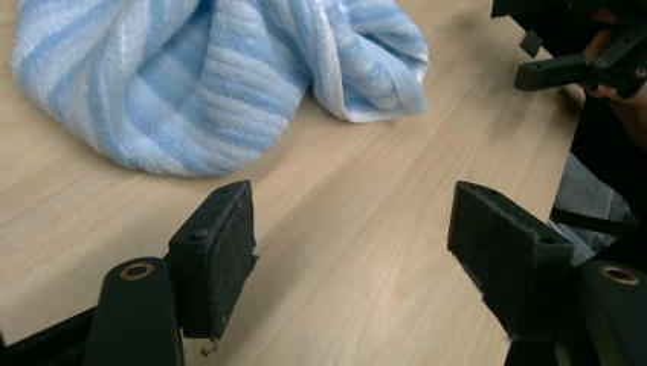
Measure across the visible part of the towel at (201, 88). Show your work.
Actual size ≈ 18.8 cm
Edge pixels: (23, 88), (421, 88)
Apparent size = 421 - 23 = 398 px
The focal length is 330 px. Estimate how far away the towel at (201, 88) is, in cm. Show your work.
Depth = focal length · actual size / apparent size = 330 · 18.8 / 398 = 15.6 cm
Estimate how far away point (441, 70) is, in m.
0.276
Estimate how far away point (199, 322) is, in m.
0.071
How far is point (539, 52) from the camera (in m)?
0.360
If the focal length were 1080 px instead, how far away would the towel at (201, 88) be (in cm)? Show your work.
Depth = focal length · actual size / apparent size = 1080 · 18.8 / 398 = 51.0 cm
